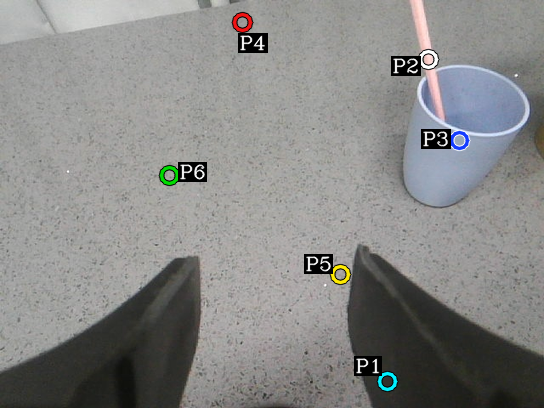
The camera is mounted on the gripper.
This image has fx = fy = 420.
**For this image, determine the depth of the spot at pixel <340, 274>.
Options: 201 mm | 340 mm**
340 mm

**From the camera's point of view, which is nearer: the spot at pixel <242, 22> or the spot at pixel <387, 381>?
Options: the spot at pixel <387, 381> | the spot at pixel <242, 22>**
the spot at pixel <387, 381>

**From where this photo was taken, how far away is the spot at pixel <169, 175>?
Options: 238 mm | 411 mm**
411 mm

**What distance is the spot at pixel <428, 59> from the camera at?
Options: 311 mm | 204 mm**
311 mm

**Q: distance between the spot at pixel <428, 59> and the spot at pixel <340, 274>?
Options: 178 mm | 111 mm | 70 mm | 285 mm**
178 mm

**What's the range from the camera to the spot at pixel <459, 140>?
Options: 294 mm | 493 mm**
294 mm

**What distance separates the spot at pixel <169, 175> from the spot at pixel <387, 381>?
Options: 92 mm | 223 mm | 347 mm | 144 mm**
347 mm

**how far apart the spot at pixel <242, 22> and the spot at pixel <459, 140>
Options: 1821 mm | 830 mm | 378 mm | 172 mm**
378 mm

